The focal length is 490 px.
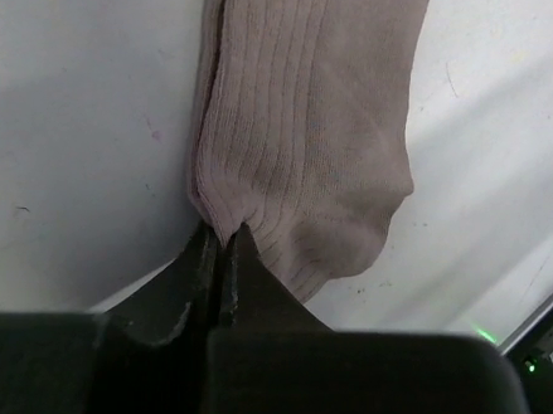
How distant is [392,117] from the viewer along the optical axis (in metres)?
0.176

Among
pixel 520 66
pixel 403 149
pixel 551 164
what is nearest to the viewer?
pixel 403 149

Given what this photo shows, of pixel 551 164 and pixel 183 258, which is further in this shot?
pixel 551 164

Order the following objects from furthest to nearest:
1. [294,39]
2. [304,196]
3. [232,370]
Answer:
[304,196] > [294,39] > [232,370]

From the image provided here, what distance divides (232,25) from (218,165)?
3.9 centimetres

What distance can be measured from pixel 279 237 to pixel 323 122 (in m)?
0.040

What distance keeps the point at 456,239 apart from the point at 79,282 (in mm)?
207

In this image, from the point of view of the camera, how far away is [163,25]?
0.110 m

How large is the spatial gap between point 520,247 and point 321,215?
0.237 metres

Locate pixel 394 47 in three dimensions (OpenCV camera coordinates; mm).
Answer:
(39, -52, 160)

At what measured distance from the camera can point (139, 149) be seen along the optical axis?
0.121 m

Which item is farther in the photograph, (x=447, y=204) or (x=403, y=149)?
(x=447, y=204)

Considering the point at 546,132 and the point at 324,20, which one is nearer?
the point at 324,20

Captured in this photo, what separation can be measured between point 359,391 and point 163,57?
99 millimetres

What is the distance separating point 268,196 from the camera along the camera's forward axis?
15.4 centimetres

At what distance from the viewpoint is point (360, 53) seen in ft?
0.497

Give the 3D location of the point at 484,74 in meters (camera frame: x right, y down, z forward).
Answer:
(0.088, -0.056, 0.210)

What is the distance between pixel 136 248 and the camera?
0.136 meters

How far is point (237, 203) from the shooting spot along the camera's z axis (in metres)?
0.146

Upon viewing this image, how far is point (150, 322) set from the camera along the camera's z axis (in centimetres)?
7.5

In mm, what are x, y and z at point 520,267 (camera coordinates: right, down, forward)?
(178, 44, 372)

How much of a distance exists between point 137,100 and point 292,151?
53mm

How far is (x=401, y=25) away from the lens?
157 millimetres
